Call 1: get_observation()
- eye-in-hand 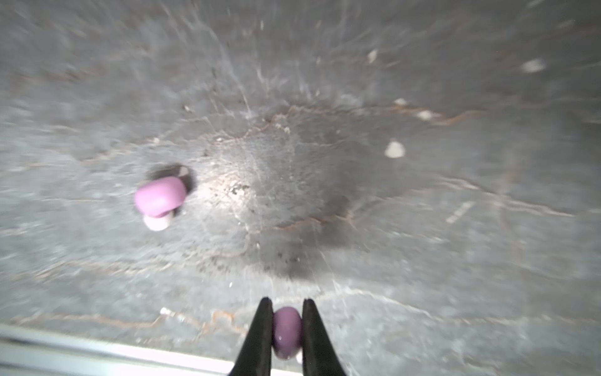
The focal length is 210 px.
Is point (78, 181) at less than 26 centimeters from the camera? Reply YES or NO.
YES
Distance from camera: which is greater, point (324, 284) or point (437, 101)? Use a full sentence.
Between point (324, 284) and point (437, 101), the more distant from the lens is point (324, 284).
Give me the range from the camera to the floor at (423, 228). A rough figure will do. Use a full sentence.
From the lens, the floor at (423, 228) is about 11 centimeters away.
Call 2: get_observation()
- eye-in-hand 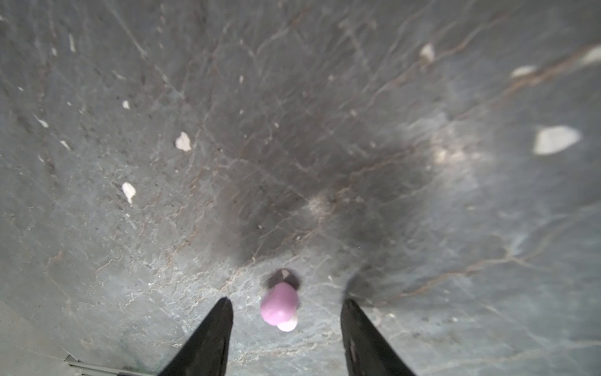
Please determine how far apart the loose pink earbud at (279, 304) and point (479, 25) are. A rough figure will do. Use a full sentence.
A string stretched from the loose pink earbud at (279, 304) to point (479, 25) would measure 11 centimeters.
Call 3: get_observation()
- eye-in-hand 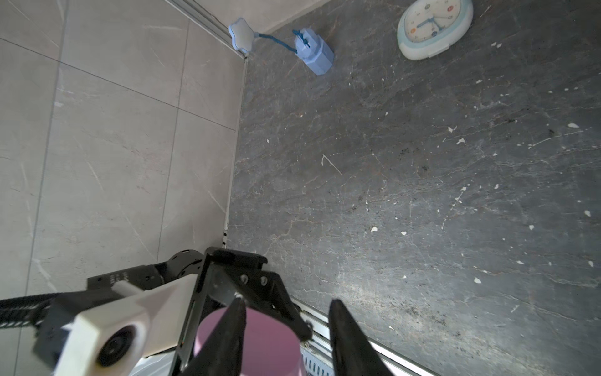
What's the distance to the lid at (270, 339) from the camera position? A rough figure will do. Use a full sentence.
The lid at (270, 339) appears at a camera distance of 11 centimeters.
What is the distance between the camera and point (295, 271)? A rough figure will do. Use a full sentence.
The estimated depth of point (295, 271) from the camera is 53 centimeters.
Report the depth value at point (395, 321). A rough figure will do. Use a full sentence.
Point (395, 321) sits 38 centimeters from the camera.
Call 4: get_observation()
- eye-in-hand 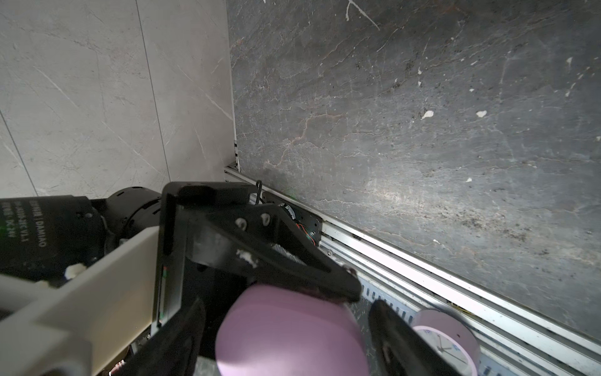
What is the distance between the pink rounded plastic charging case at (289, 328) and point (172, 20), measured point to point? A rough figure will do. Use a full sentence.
The vector from the pink rounded plastic charging case at (289, 328) to point (172, 20) has a length of 68 centimeters.
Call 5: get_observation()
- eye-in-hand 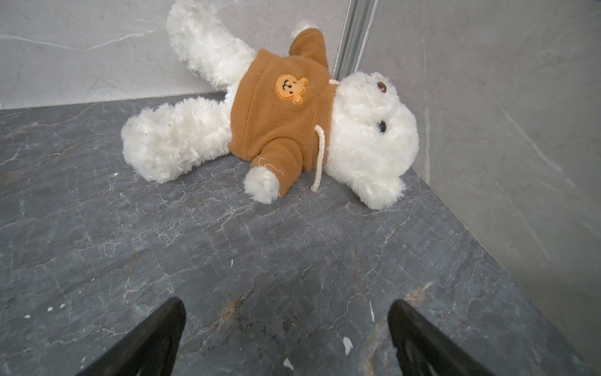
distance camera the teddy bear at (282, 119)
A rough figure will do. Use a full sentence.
The estimated depth of the teddy bear at (282, 119) from the camera is 21 centimeters.
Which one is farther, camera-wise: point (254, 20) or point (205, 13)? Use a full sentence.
In this photo, of point (254, 20) and point (205, 13), the more distant one is point (254, 20).
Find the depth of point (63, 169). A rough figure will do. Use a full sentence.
From the viewpoint of this photo, point (63, 169) is 24 centimeters away.
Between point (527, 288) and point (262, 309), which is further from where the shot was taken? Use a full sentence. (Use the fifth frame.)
Between point (262, 309) and point (527, 288), the more distant from the lens is point (527, 288).
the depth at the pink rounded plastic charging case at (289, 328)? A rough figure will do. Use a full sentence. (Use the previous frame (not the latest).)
Relative to the camera, the pink rounded plastic charging case at (289, 328) sits at a depth of 8 centimeters.
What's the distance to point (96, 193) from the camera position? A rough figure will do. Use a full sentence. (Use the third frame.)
The depth at point (96, 193) is 53 centimeters.
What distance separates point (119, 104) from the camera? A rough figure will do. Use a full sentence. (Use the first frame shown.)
Measured from the camera, point (119, 104) is 9 centimeters away.
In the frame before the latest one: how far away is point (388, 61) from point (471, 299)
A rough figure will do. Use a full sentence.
Measured in 3D, the distance from point (471, 299) to point (388, 61) is 32 centimeters.
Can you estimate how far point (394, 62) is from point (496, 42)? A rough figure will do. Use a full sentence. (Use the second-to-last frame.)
Between point (496, 42) and point (394, 62), the distance is 10 centimeters.
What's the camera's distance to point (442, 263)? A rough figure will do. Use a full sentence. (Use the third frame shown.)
Measured from the camera, point (442, 263) is 34 centimeters away.
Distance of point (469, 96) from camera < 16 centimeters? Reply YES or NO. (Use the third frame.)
NO
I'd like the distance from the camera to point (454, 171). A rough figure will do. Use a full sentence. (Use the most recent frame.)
The depth at point (454, 171) is 30 centimeters.
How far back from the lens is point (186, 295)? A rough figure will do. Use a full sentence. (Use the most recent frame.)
The estimated depth of point (186, 295) from the camera is 17 centimeters.
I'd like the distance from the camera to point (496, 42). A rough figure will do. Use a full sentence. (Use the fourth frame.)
The distance from the camera to point (496, 42) is 22 centimeters.
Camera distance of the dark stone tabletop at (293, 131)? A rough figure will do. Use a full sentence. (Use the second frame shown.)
From where the picture was taken, the dark stone tabletop at (293, 131) is about 7 centimeters away.
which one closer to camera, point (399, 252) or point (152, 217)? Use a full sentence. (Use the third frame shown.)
Comparing point (399, 252) and point (152, 217), the smaller distance from the camera belongs to point (399, 252).
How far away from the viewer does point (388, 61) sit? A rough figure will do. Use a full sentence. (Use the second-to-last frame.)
Relative to the camera, point (388, 61) sits at a depth of 29 centimeters.
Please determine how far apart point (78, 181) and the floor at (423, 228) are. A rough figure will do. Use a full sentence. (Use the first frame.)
The estimated distance from the floor at (423, 228) to point (78, 181) is 18 centimeters.
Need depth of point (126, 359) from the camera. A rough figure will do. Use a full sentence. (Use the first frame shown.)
Relative to the camera, point (126, 359) sits at a depth of 15 centimeters.
